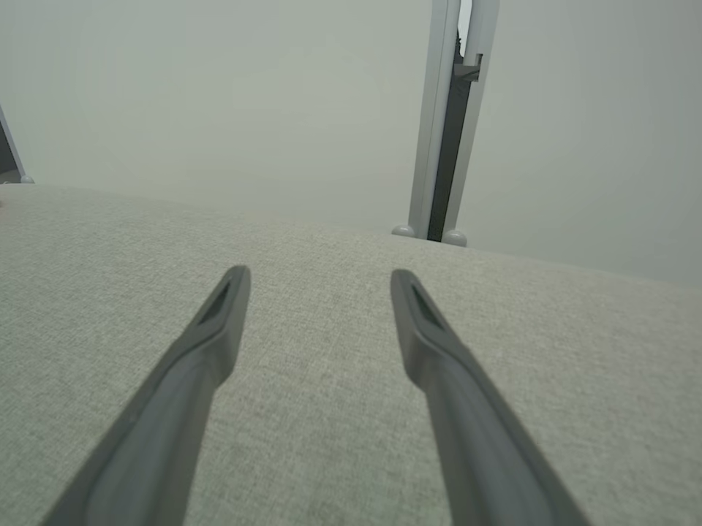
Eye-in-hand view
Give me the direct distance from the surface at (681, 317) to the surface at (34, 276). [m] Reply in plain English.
A straight line from the surface at (681, 317) to the surface at (34, 276) would be 0.410 m long.
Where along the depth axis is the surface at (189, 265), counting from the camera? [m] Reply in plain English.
Judging by eye, the surface at (189, 265) is 0.240 m from the camera.
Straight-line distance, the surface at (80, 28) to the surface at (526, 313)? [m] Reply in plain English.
Straight-line distance, the surface at (80, 28) to the surface at (526, 313): 0.873 m.
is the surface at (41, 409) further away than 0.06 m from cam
Yes
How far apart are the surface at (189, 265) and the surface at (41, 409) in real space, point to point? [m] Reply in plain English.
The surface at (41, 409) lies at a distance from the surface at (189, 265) of about 0.122 m.
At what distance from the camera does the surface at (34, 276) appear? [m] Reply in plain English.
Seen from the camera, the surface at (34, 276) lies at a depth of 0.220 m.
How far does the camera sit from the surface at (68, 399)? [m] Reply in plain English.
Measured from the camera, the surface at (68, 399) is 0.139 m away.
